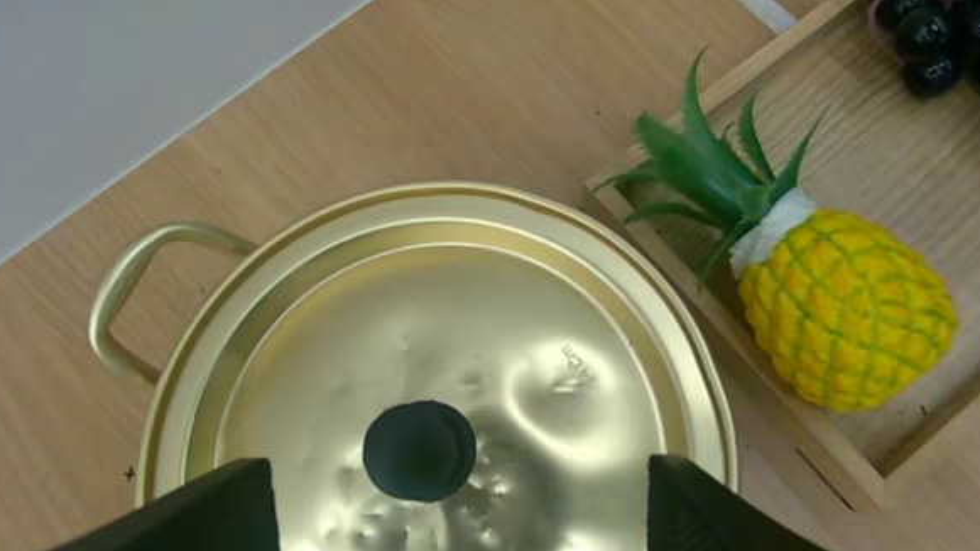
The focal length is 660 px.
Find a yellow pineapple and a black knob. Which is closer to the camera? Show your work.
Yellow pineapple: at (854, 318), depth ≈ 20.0 cm
Black knob: at (419, 441), depth ≈ 16.1 cm
Compare the depths: 16.1 < 20.0
Closer to the camera: black knob
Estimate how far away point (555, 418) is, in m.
0.190
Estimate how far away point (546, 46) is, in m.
0.302
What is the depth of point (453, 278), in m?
0.205
